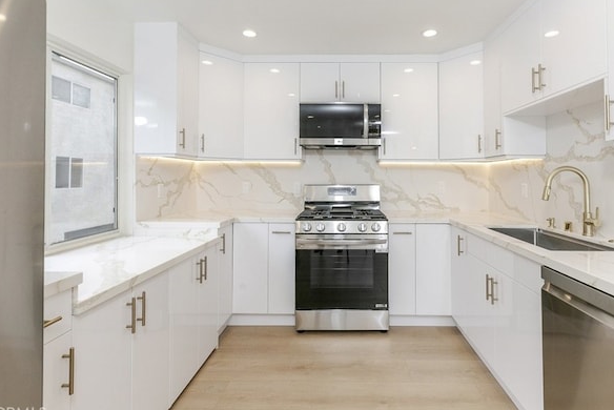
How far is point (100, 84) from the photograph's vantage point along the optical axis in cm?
231

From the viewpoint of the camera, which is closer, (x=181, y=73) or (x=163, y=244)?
(x=163, y=244)

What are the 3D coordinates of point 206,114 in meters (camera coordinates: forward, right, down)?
(2.97, -0.84, -0.77)

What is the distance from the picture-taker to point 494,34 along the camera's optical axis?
2561 mm

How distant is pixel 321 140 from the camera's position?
296cm

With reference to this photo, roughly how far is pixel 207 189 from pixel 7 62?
9.73ft

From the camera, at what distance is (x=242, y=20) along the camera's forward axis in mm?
2443

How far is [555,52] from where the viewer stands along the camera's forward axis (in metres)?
1.84

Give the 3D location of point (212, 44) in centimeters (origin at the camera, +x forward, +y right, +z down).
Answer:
(289, -77, -132)

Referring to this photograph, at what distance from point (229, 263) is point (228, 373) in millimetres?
857

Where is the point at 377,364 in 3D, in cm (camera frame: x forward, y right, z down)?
(233, 47, 105)

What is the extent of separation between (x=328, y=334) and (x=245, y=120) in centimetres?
195

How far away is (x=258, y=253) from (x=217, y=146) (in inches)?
38.6

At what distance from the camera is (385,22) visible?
7.99 ft

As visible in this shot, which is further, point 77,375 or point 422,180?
point 422,180

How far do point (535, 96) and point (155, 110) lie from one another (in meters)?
2.50

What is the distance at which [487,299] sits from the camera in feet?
6.90

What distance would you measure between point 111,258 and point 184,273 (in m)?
0.36

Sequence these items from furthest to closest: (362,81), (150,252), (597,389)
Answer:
(362,81) > (150,252) > (597,389)

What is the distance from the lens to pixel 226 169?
3.49 m

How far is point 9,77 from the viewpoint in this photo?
574 millimetres

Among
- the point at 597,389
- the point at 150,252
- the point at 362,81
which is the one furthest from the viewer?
the point at 362,81

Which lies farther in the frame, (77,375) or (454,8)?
(454,8)
